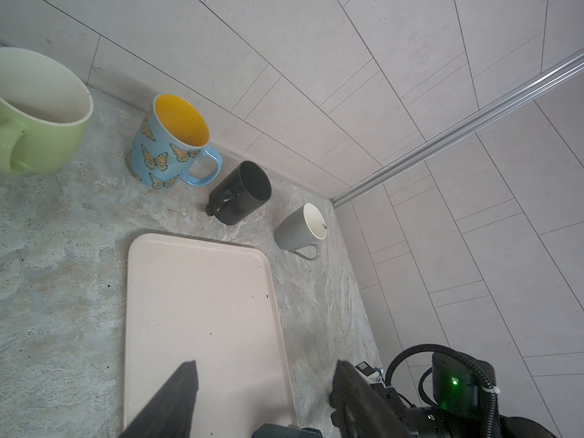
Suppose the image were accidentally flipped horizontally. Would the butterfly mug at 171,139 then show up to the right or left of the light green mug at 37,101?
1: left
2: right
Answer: 1
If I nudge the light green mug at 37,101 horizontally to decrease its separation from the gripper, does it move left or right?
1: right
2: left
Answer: 1
